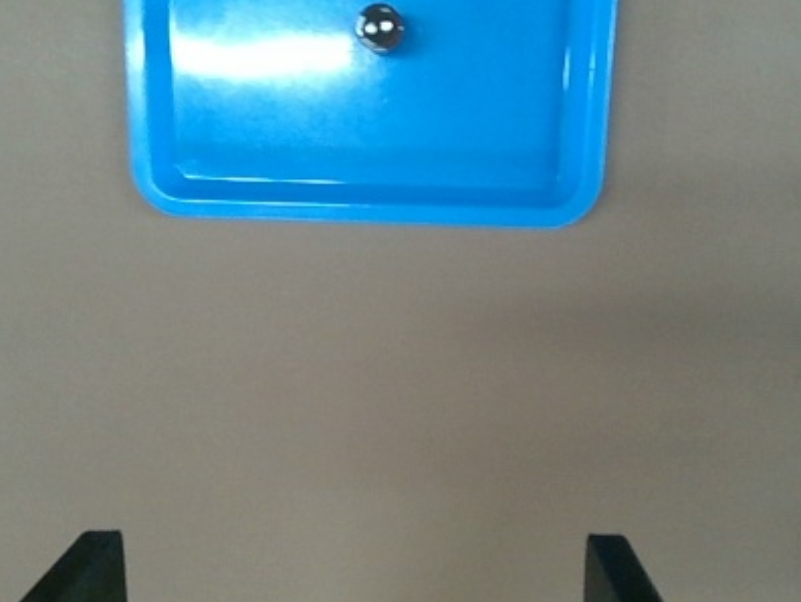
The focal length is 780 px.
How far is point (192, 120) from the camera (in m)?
0.57
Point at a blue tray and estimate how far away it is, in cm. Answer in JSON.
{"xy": [287, 99], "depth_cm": 56.8}
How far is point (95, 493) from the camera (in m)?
0.64
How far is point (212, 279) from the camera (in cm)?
59.9
